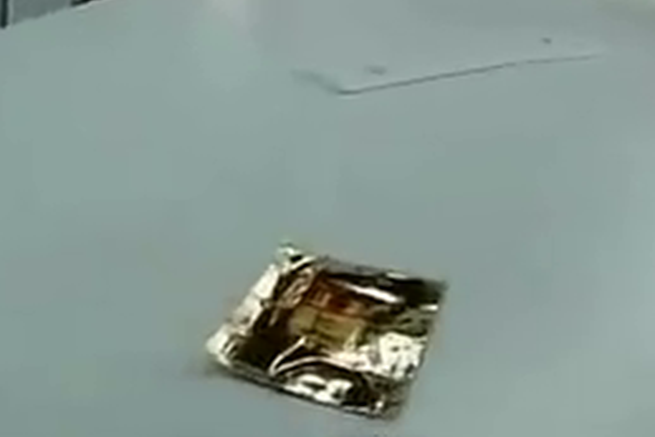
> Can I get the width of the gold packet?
The width across the gold packet works out to 64 mm.
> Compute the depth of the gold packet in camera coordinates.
Judging by eye, the gold packet is 173 mm from the camera.
